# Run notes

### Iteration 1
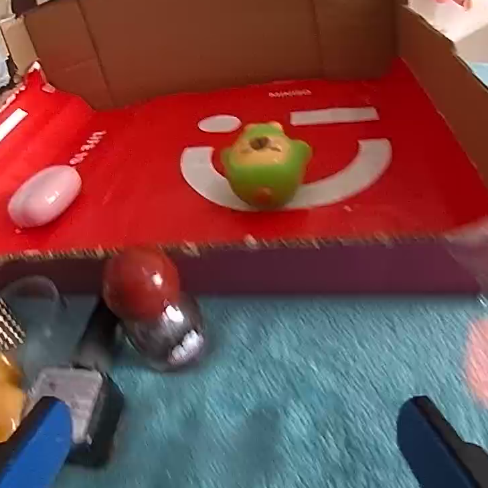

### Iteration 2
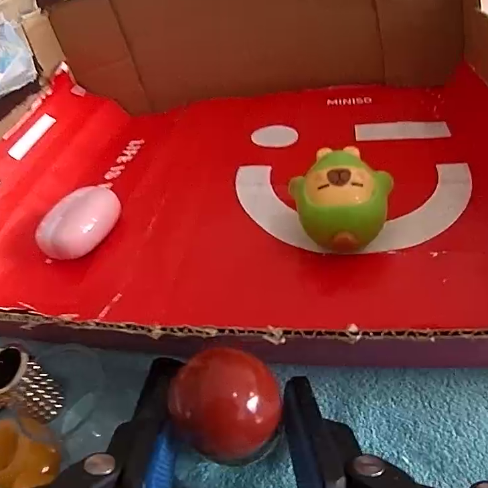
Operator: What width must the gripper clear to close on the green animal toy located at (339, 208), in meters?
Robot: To grasp the green animal toy located at (339, 208), the gripper must open about 0.041 meters.
